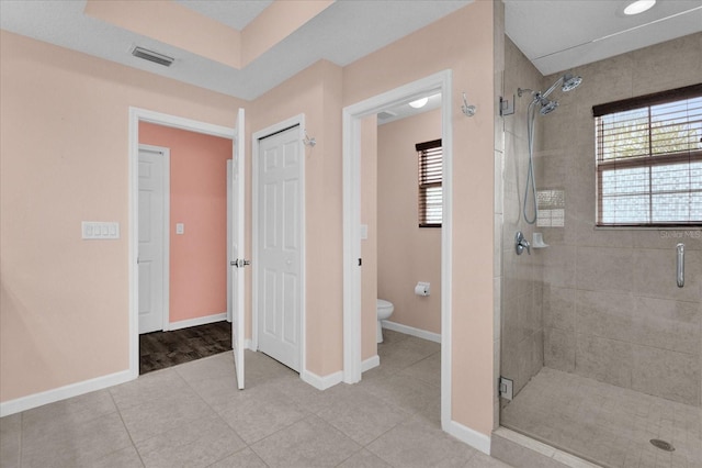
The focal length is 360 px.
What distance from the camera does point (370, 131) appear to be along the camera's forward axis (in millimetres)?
3023

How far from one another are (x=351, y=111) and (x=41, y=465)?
9.02 ft

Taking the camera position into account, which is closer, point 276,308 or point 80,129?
point 80,129

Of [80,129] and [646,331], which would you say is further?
[80,129]

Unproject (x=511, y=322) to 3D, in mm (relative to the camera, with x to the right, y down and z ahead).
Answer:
(942, 517, 2082)

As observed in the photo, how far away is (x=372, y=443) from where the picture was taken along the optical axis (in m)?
1.97

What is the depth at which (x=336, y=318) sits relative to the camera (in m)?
2.73

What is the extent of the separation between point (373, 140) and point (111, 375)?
275 cm

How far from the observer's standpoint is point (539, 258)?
2.22 meters

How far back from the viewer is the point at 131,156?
275cm

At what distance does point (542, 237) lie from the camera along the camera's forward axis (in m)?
2.22

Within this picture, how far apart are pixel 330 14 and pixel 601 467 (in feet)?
8.96

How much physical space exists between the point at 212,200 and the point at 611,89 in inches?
158

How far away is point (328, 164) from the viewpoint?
105 inches

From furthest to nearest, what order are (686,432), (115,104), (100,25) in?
(115,104) > (100,25) > (686,432)

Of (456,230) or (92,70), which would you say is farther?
(92,70)

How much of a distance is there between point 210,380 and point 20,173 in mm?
1919

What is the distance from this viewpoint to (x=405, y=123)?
13.2 feet

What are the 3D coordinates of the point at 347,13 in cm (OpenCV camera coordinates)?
(-2, -129, 209)

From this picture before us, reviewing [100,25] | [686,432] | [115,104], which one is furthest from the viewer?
[115,104]

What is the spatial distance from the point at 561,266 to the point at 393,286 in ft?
6.90

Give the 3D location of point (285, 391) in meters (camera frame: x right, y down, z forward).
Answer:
(-0.48, 1.15, 2.59)

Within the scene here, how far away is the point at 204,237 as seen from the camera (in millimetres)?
4352
